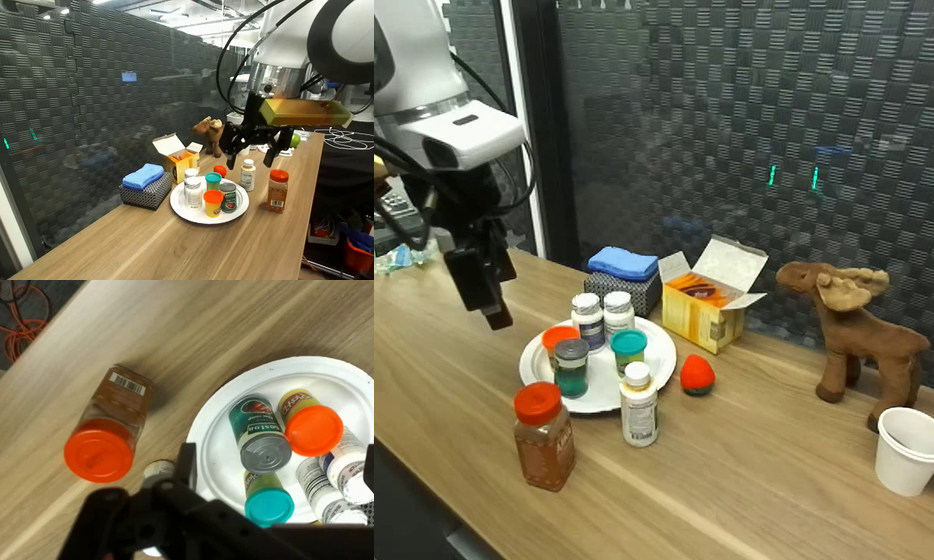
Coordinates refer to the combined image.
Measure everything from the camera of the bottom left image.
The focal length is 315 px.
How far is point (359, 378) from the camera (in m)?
0.294
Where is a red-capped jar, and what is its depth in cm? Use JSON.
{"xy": [111, 422], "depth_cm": 21.0}
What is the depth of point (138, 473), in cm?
34.9
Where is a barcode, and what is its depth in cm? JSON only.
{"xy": [127, 384], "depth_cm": 26.5}
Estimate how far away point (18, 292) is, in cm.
122.5
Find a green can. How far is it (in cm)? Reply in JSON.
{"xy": [261, 434], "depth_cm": 26.2}
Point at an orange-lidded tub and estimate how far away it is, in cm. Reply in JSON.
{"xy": [309, 422], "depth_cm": 27.0}
